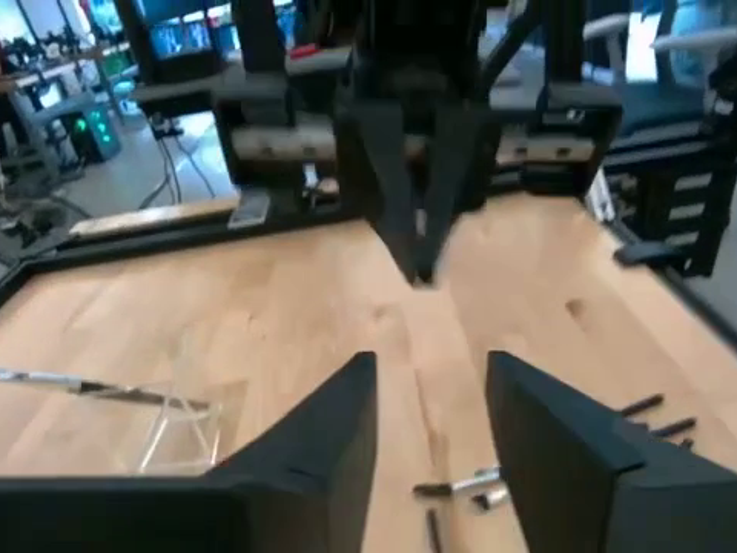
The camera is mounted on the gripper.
### How far from the camera would you say the spot at pixel [198, 447] is, in inches? A rough figure will do. Format: JSON
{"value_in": 15}

### Pick the farther one: the spot at pixel [17, 29] or the spot at pixel [360, 109]. Format: JSON
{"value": "spot at pixel [17, 29]"}

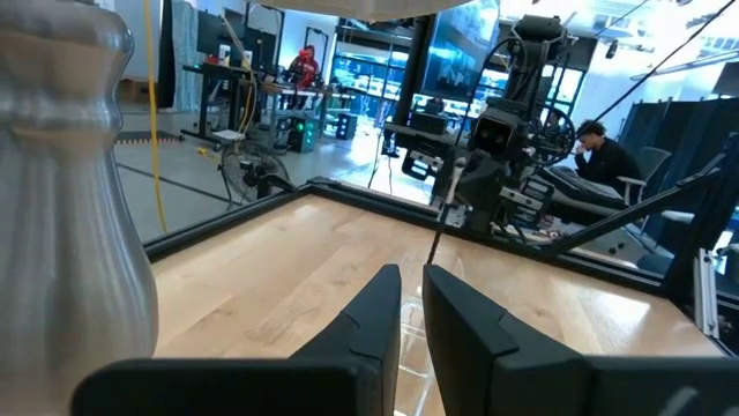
### How far from the camera would you say the spot at pixel [147, 164] is, in inches? A rough figure will do. Format: JSON
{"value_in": 132}

### Pick the farther one: the spot at pixel [336, 194] or the spot at pixel [407, 386]. Format: JSON
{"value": "spot at pixel [336, 194]"}

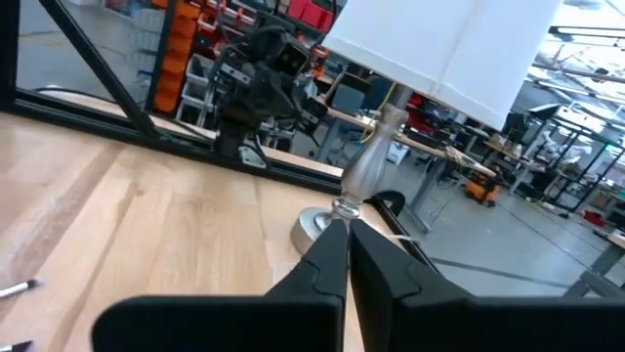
### How far from the camera would you say the spot at pixel [318, 143] is, in inches? A rough figure will do. Format: JSON
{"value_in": 140}

### Pick the farther one: the spot at pixel [580, 211] or the spot at pixel [147, 282]. Format: JSON
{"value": "spot at pixel [580, 211]"}

